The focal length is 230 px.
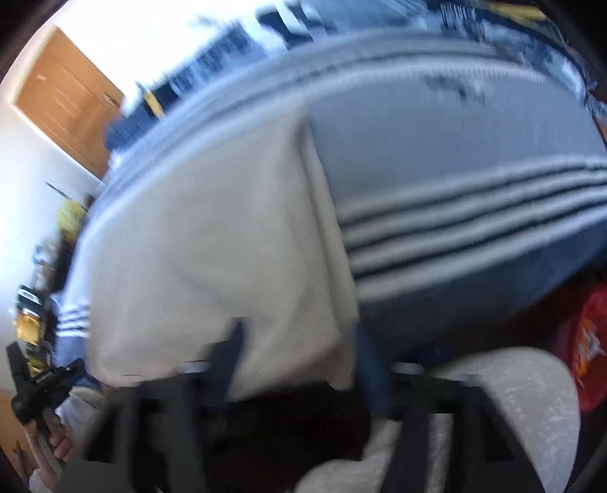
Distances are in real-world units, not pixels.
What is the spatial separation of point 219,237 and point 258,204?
0.05 m

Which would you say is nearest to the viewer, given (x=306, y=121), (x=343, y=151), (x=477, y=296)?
(x=477, y=296)

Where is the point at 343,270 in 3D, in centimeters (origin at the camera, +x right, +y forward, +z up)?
(3.2, 17.2, -0.7)

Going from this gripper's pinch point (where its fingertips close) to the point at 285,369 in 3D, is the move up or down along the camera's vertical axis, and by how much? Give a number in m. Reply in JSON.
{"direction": "down", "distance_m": 0.041}

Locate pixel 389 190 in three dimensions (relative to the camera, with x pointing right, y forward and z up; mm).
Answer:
(77, 185, 61)

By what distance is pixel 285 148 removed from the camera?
0.25 m

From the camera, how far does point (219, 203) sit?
0.25 meters

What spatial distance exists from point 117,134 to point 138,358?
1.12m

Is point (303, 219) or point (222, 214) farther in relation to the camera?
point (222, 214)

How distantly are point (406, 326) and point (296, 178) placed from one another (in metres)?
0.17

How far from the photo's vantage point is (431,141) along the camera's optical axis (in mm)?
187

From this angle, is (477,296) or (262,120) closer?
(477,296)

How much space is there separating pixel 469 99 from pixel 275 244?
315mm

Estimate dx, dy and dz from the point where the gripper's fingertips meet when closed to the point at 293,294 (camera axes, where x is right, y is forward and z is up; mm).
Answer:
(-6, 44, 12)

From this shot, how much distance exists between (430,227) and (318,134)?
168mm

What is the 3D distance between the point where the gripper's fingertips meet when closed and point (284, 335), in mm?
40

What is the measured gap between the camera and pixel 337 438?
0.387 feet

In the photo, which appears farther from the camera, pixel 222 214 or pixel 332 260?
pixel 222 214

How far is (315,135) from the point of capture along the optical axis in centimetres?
24.5

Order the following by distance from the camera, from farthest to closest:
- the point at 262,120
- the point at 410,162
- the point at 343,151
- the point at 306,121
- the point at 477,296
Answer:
the point at 262,120, the point at 306,121, the point at 343,151, the point at 410,162, the point at 477,296

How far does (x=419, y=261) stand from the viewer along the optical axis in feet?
0.51

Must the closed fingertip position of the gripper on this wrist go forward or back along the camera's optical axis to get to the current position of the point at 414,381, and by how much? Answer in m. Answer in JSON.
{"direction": "back", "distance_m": 0.063}

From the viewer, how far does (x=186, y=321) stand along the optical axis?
0.20 m

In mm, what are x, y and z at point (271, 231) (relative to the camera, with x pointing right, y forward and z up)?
(-26, 209, 27)

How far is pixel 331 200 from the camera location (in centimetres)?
20.1

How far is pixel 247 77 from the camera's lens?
46.2 centimetres

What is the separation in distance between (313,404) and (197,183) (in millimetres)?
297
